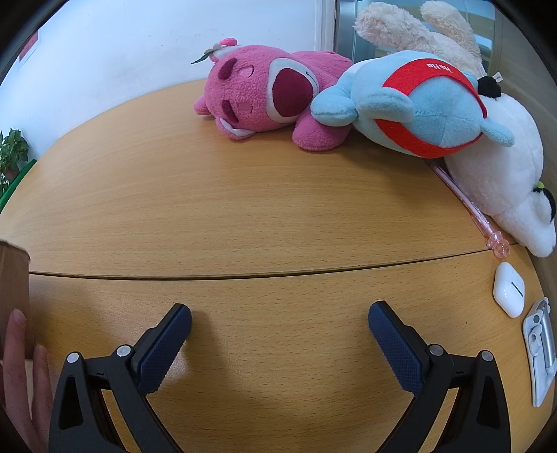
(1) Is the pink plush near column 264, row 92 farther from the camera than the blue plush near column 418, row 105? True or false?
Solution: true
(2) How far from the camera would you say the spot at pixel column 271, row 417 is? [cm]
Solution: around 7.8 cm
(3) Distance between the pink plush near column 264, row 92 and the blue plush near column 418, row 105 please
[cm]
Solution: around 14.1 cm
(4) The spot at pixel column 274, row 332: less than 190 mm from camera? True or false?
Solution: true
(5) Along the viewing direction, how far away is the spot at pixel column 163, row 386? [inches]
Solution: around 3.3 in
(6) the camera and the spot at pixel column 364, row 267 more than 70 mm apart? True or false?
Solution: true
